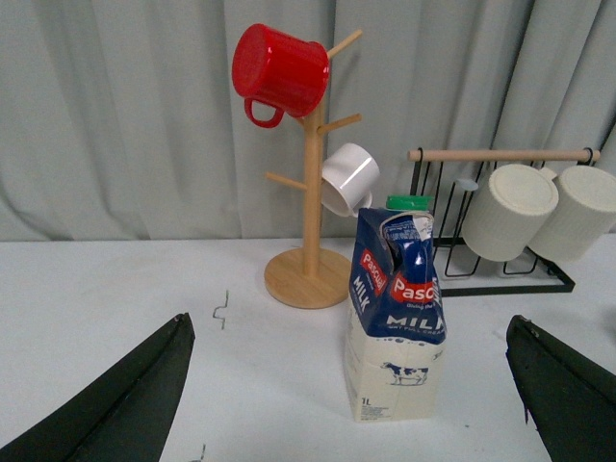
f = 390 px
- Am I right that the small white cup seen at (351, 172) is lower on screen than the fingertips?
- Nope.
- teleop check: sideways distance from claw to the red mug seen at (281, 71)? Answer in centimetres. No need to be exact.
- Left 3 cm.
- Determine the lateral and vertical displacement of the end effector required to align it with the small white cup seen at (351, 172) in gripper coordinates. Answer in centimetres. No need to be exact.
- Right 4 cm, then down 9 cm.
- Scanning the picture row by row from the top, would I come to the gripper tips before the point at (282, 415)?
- Yep.
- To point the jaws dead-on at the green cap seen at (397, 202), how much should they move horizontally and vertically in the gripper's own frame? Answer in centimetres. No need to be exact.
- Right 6 cm, then down 5 cm.
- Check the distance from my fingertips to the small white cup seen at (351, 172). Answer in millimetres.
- 371 mm.
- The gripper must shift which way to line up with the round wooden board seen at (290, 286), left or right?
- Left.
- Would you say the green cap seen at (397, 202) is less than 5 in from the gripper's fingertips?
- Nope.
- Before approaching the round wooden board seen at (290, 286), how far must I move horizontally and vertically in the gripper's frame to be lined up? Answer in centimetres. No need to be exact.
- Left 3 cm, then down 23 cm.
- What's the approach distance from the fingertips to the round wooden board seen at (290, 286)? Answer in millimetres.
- 318 mm.
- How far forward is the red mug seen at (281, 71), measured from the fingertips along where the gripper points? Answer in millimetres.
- 286 mm.
